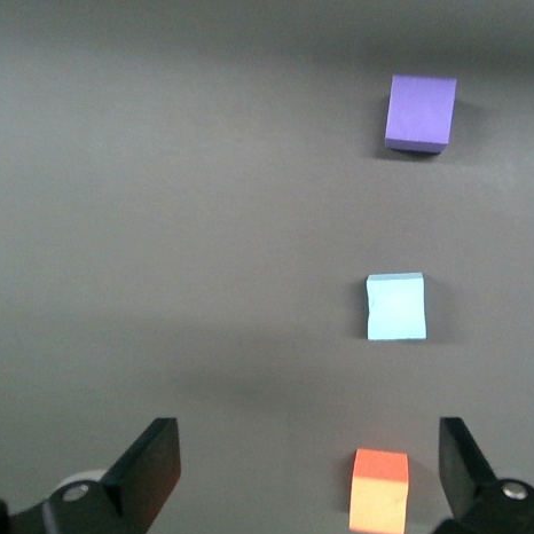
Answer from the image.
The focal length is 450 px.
Scanning this image left to right, as in English, would you reach the purple block at 422,100 before or after the centre? after
In a coordinate system for this image where y increases upward, would the purple block at 422,100 get a higher y value than the orange block at 378,497? yes
